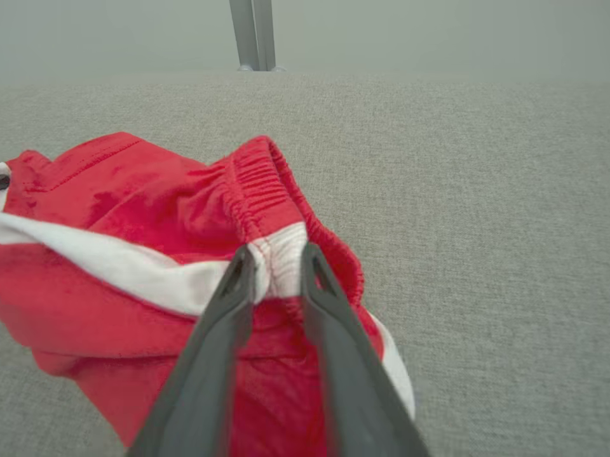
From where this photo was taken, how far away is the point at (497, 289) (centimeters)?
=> About 16.3cm
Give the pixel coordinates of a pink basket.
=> No pink basket in view
